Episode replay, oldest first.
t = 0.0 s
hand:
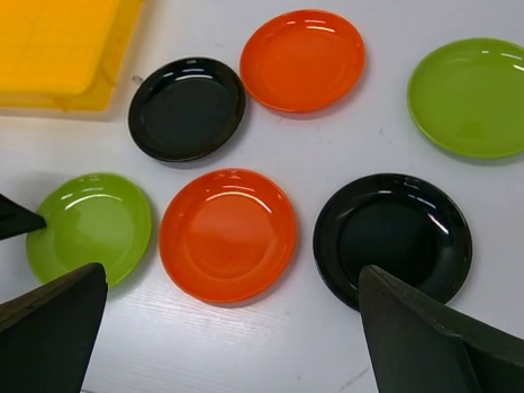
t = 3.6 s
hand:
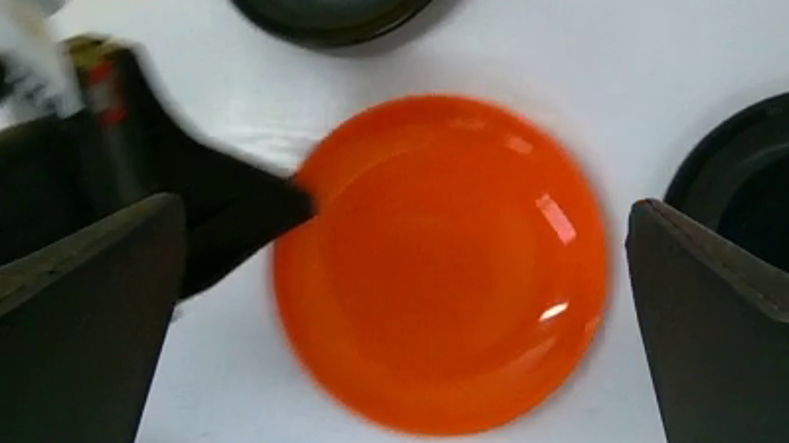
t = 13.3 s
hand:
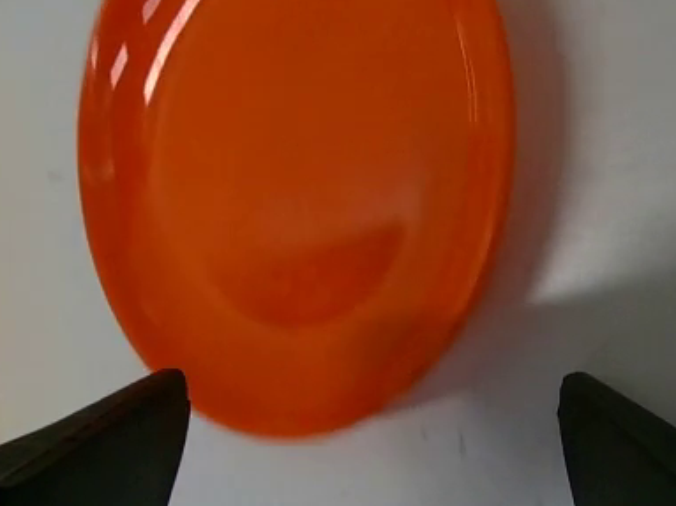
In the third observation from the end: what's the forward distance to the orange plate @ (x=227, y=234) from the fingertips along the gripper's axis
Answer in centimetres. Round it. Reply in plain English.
The forward offset of the orange plate @ (x=227, y=234) from the gripper's fingertips along the gripper's axis is 22 cm.
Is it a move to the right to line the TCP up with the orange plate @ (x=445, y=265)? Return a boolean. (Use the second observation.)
True
